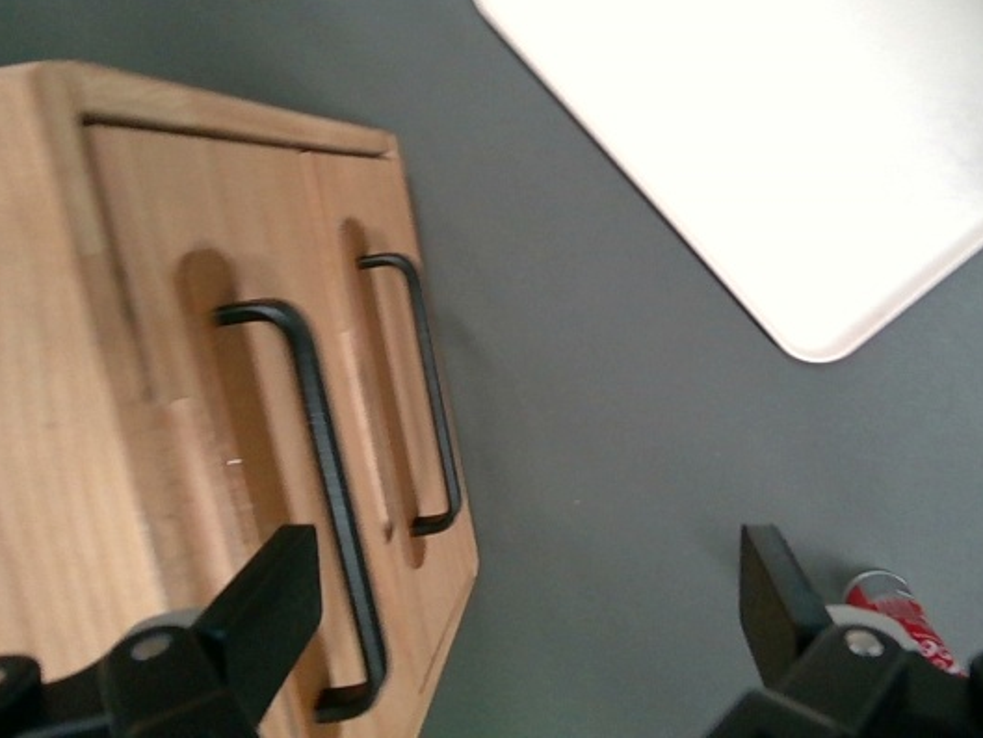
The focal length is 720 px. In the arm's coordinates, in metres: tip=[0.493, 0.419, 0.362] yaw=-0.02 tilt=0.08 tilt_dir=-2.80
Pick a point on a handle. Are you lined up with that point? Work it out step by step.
Handle: at (340, 701)
Going straight down, the gripper lands at: (592, 283)
Gap right in the image ≈ -0.092 m
Gap up in the image ≈ -0.127 m
Image right, in the arm's axes = (cos(yaw), sin(yaw)) = (cos(-0.02), sin(-0.02)) = (1.000, -0.020)
Image up, in the arm's axes = (-sin(yaw), cos(yaw)) = (0.020, 1.000)
Move = gap right × image right + gap up × image up = -0.092 × (1.000, -0.020) + (-0.127) × (0.020, 1.000) = (-0.095, -0.125) m
Goal = tip + move = (0.493, 0.419) + (-0.095, -0.125) = (0.398, 0.294) m
Distance to move = √((-0.095)² + (-0.125)²) = 0.157 m
Lined up (within 0.02 m)? 0.157 ≥ 0.02, so no
